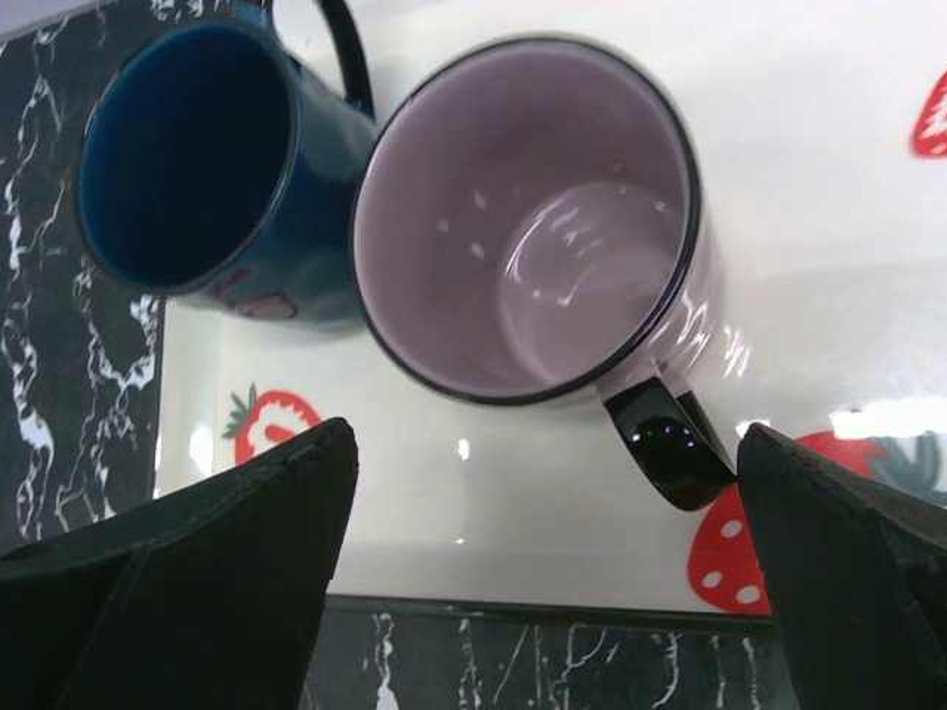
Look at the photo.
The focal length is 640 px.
Prompt: What distance is the white strawberry-print tray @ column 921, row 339 from the camera at? Give it in inches. Digits only.
Response: 7.6

Prompt: does the tool need to go right to center on the white strawberry-print tray
(yes/no)
Response: Yes.

